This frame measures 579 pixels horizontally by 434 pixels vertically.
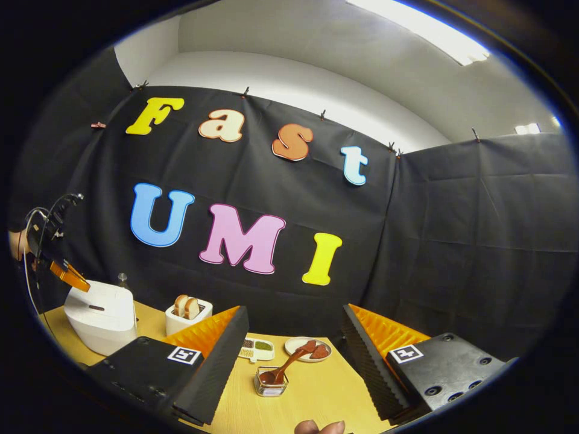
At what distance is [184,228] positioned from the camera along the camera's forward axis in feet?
2.719

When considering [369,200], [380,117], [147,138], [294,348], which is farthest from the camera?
[380,117]

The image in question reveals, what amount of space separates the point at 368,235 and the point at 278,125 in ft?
3.035

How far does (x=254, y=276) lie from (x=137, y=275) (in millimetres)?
644

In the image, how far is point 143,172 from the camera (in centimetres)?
77.5

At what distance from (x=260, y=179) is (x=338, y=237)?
1.771 feet

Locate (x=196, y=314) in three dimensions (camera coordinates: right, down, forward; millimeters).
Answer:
(-333, 392, 552)

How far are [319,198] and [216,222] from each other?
54.9 cm

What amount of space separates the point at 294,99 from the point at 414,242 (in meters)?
1.354

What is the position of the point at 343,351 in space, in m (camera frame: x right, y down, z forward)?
(0.327, 0.939, 0.886)

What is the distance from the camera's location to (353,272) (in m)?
1.023

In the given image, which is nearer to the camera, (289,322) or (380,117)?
(289,322)

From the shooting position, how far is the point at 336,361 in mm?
538

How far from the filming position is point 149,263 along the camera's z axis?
76.6cm

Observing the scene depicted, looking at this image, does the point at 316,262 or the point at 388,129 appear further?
the point at 388,129

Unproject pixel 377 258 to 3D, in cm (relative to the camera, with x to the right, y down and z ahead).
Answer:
(52.7, 28.2, 105.3)

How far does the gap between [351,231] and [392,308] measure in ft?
1.802

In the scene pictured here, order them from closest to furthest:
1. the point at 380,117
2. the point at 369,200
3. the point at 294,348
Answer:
1. the point at 294,348
2. the point at 369,200
3. the point at 380,117

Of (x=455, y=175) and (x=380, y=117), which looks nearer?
(x=455, y=175)

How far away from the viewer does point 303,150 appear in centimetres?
106.0

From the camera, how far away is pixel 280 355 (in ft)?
1.857

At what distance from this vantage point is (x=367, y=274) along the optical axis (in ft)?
3.440

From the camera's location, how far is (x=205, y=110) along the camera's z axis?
2.991 ft
